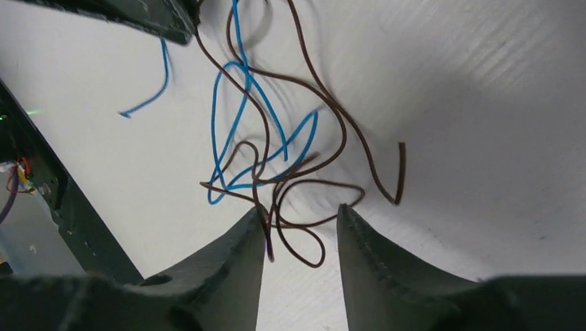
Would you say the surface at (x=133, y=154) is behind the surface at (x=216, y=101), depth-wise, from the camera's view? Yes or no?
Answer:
Yes
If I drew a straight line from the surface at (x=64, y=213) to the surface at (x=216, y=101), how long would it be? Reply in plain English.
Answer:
Estimated: 32 centimetres.
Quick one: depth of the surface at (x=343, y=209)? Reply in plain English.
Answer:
The surface at (x=343, y=209) sits about 14 centimetres away.
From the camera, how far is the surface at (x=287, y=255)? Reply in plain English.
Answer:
20 centimetres or so.
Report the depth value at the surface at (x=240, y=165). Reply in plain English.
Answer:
Depth: 20 centimetres.
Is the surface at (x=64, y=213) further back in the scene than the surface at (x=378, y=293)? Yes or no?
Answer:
Yes
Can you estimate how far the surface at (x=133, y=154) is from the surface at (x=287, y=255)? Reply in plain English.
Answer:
Best guess: 15 centimetres.
